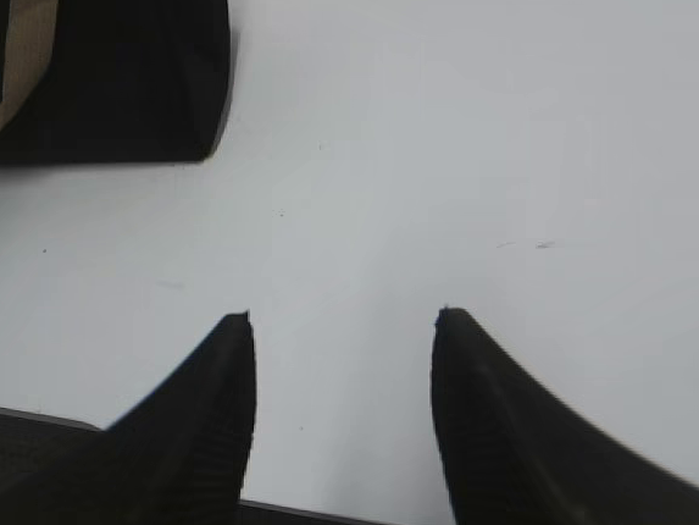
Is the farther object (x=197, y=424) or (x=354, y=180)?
(x=354, y=180)

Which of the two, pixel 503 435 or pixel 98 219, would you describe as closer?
pixel 503 435

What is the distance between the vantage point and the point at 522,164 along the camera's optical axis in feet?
1.300

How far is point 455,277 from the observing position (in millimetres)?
357

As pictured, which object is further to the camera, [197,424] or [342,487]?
[342,487]

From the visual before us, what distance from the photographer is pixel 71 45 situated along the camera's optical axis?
0.345 meters

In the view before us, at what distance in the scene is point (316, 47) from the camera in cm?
45.6

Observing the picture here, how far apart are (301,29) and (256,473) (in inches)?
12.93

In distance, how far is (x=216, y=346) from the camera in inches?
3.98

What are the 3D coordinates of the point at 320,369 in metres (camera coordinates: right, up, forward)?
(-0.016, -0.059, 0.334)

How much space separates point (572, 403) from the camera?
0.320 meters

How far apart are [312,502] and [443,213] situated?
18.5cm

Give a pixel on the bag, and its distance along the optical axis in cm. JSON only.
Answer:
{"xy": [118, 64], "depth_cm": 35.4}

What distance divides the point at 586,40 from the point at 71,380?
0.422 m

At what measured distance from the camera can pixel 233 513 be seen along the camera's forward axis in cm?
10.3

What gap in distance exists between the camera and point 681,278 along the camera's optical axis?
35.2 cm

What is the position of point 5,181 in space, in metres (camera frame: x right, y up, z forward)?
(-0.230, 0.054, 0.402)

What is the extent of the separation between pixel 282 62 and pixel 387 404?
0.880 feet
